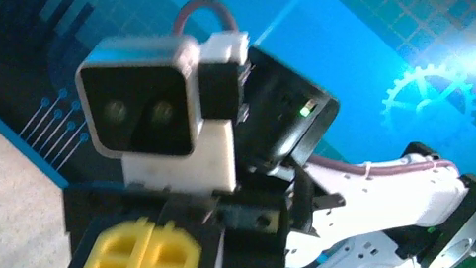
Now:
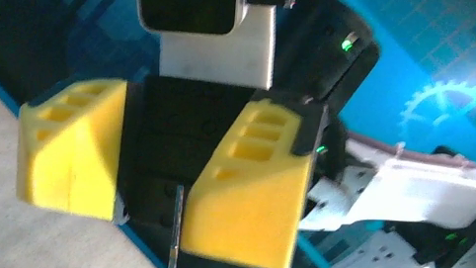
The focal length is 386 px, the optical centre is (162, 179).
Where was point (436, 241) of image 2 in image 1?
[418, 235]
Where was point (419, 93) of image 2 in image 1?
[399, 80]
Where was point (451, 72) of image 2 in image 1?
[429, 56]
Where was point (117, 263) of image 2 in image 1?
out of view
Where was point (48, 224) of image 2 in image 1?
[43, 243]
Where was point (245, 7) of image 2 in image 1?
moved
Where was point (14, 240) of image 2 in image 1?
[9, 264]
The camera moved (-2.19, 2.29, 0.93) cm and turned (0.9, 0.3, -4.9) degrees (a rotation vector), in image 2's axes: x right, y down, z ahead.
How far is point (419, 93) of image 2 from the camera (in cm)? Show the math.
Match in image 1: (399, 80)
Lens distortion: small
Corrected for the turn = (399, 80) rotated by (-0.9, -0.3, 4.9) degrees = (403, 107)
Shift in x = 403 - 419 = -16 px
Pixels from centre = 403 - 162 = 241 px
Depth = (focal length * move right - pixels from centre * move ahead) / shift = (386 * (-2.19) - 241 * 0.93) / (-16) = (-845.34 - 224.13) / (-16) = -1069.47 / (-16) = 66.8 cm
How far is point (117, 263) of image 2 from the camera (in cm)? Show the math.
Match in image 1: out of view, so can't triangulate
Estimated depth: about 64.3 cm
